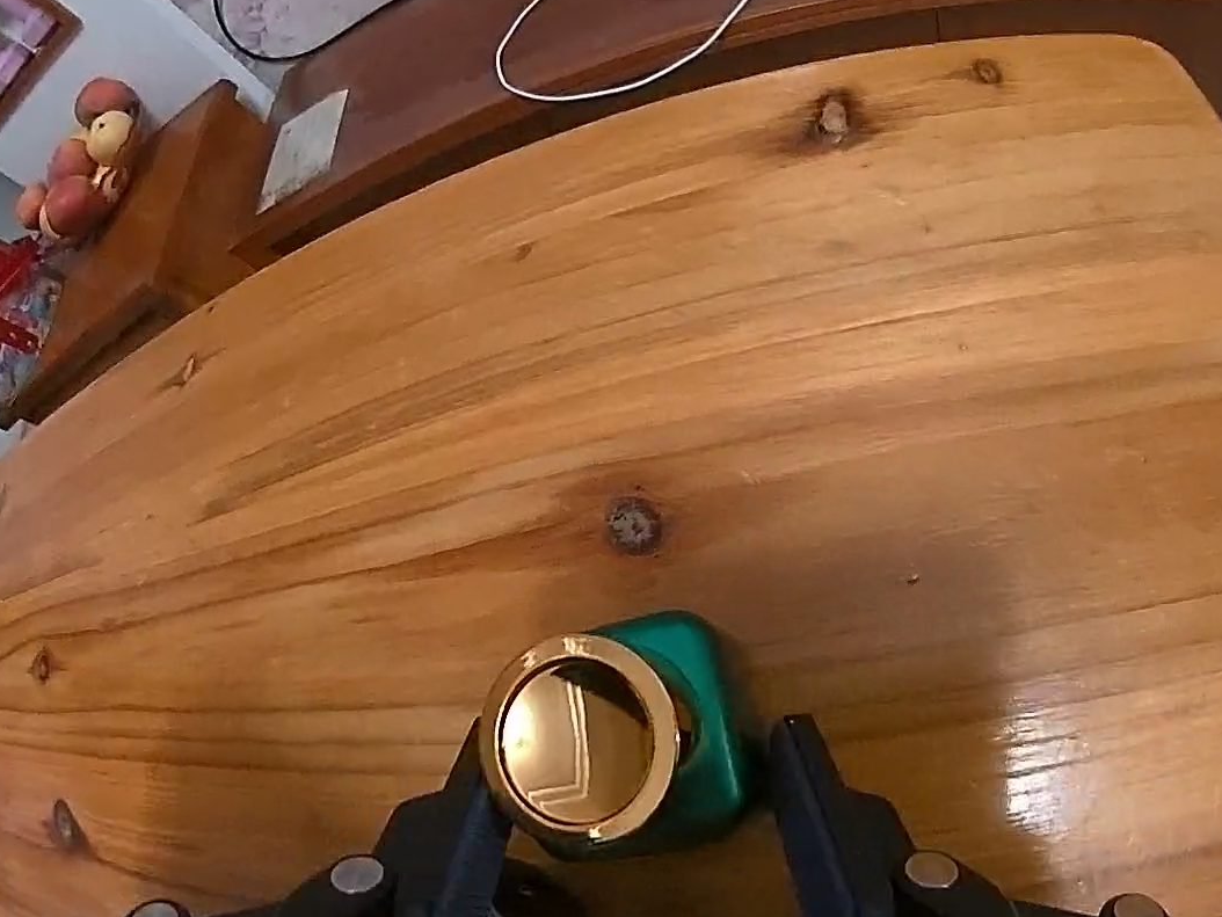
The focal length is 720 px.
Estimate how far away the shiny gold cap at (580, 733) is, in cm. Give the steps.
Physical span ≈ 2.8 cm
Edge pixels: (566, 837), (595, 635)
Apparent span = √((595 − 566)² + (837 − 635)²) = 204 px
Depth = focal length × physical span ÷ apparent span = 720 × 2.8 ÷ 204 = 9.9 cm
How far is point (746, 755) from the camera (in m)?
0.121
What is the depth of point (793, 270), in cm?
14.4
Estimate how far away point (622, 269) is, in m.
0.159
